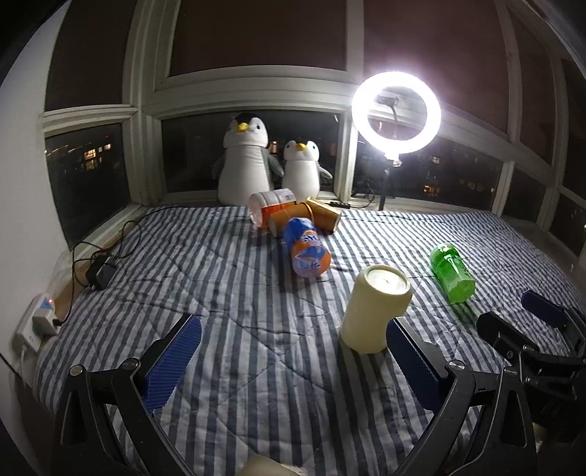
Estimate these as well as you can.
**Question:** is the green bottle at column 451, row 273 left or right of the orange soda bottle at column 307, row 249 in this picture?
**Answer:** right

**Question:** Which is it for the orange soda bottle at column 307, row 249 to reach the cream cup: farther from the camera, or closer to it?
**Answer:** closer

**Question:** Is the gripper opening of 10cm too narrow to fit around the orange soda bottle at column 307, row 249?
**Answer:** nope

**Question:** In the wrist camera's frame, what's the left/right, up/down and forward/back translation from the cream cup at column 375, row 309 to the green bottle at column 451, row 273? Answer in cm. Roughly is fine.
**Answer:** right: 20, up: 2, forward: 11

